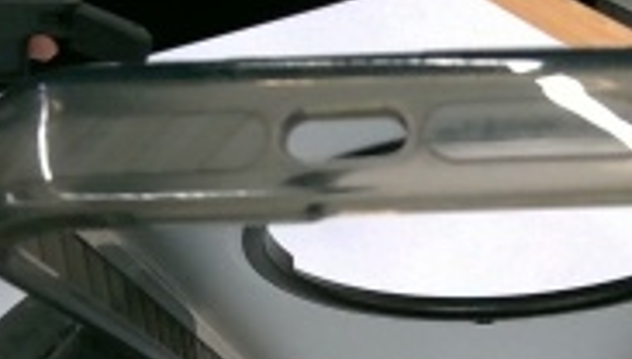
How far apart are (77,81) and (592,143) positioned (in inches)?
1.27

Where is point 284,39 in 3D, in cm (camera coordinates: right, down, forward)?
(-2.3, -11.4, 63.1)

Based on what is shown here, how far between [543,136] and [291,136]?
0.01 metres

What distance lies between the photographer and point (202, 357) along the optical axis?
8.6 cm

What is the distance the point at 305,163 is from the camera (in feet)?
0.15

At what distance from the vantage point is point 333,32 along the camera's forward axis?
2.074 ft

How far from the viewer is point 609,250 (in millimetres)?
396

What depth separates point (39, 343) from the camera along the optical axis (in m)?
0.07

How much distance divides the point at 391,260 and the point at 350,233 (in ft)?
0.11

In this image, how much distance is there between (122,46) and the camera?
41.5cm

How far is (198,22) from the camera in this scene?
3.894 feet

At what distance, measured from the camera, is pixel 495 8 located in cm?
64.7

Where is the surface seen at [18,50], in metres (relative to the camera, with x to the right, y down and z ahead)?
(-0.146, -0.064, 0.404)

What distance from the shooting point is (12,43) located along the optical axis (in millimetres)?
400

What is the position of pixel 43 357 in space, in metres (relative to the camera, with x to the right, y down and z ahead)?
(-0.025, 0.016, 0.072)
